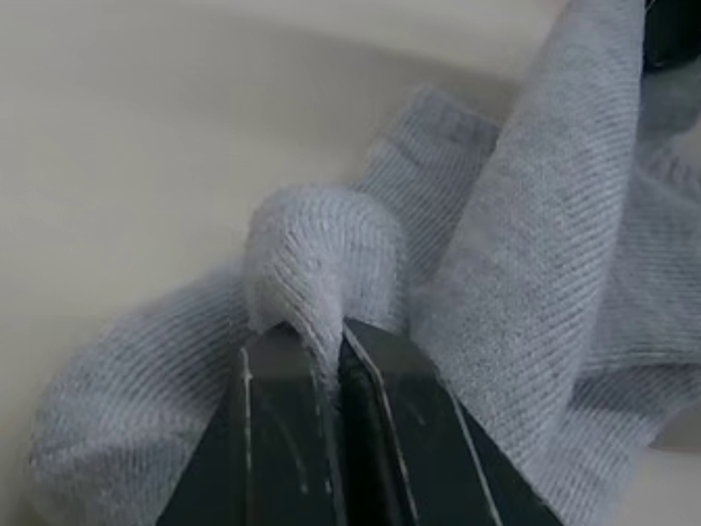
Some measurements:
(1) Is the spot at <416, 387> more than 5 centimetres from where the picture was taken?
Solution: Yep
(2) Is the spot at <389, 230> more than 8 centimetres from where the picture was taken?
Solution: Yep
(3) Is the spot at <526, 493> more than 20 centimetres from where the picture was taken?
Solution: Nope
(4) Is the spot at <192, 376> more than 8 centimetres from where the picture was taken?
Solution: Yep
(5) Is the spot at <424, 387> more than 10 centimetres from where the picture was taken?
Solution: Nope
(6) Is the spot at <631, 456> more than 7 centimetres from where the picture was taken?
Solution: Yep
